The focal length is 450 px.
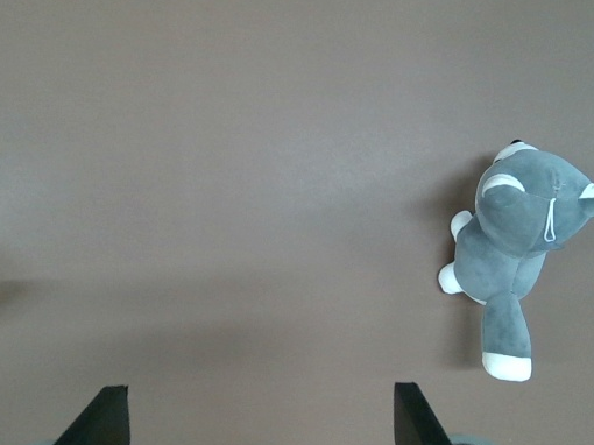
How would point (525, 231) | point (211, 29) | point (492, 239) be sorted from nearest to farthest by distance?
point (525, 231) < point (492, 239) < point (211, 29)

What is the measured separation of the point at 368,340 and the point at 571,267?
0.295 metres

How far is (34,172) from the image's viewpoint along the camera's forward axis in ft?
1.949

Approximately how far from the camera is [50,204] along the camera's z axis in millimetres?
595

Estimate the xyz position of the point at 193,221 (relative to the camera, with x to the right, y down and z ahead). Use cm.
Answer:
(-13.8, -0.1, 60.1)

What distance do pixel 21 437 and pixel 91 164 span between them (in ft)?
1.259

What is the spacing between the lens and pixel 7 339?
1.961ft

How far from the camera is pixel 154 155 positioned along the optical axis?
597 mm

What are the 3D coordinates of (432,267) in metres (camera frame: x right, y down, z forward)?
(0.183, 0.061, 0.611)

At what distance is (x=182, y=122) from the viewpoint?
597 millimetres

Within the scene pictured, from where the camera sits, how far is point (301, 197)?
23.78 inches

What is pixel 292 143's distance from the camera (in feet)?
1.976

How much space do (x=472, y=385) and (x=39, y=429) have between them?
0.595 meters

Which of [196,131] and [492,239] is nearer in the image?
[492,239]

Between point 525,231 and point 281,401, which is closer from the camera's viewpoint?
point 525,231

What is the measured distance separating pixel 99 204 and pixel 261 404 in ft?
1.139

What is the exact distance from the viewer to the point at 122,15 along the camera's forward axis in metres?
0.593

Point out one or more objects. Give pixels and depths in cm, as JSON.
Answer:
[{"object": "grey-and-white plush dog", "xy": [517, 238], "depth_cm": 48.2}]
